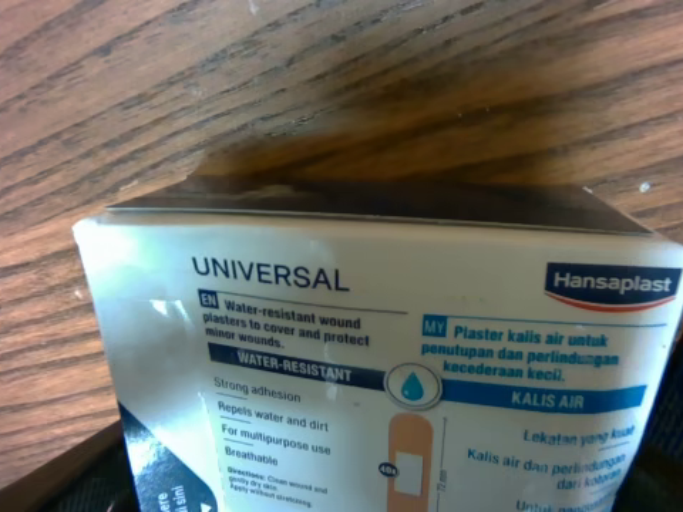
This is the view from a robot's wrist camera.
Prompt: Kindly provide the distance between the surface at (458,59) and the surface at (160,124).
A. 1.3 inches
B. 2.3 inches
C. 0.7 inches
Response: B.

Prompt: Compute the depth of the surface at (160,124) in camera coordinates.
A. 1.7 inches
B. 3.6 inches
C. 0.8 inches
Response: B.

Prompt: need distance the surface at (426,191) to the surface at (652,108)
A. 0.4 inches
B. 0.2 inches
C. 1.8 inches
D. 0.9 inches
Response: C.

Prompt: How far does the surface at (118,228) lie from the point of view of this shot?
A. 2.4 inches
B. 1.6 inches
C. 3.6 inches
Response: A.

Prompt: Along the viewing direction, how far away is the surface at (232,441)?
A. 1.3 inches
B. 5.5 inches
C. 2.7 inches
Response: C.

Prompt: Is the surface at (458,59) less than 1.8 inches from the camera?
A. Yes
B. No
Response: B.

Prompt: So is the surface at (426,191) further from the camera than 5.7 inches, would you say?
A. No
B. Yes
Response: A.

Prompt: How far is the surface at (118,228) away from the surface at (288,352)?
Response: 1.1 inches.

